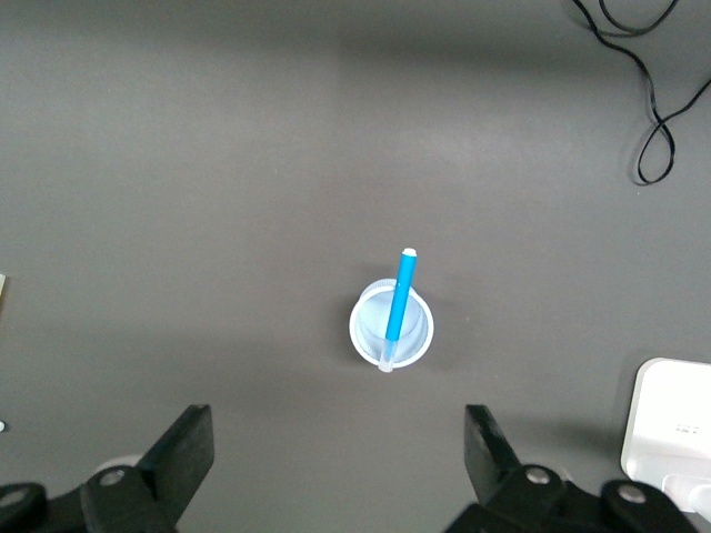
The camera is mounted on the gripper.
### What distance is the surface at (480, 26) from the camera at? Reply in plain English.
Around 51.7 cm.

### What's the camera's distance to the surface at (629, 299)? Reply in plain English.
I'd estimate 54.4 cm.

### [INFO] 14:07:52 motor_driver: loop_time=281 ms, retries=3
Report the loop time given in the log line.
281 ms

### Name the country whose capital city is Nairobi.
Kenya

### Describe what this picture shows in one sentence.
A blue marker with a clear cap rests in a small white cup on a grey surface, with black gripper fingers at the bottom, a white device at the right and a black cable at the top right.

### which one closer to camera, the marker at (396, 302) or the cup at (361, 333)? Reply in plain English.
The marker sits closer.

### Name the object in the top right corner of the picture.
A black cable

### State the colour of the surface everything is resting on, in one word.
Grey

